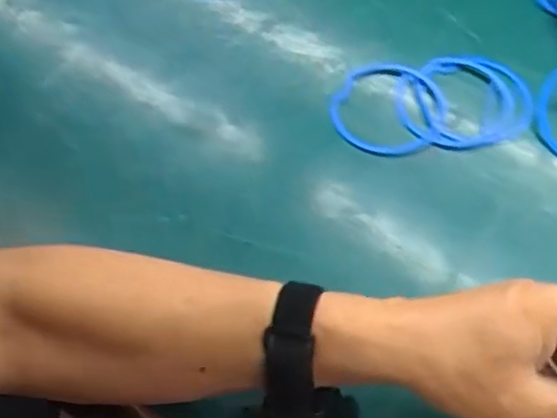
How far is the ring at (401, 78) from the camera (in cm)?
51.7
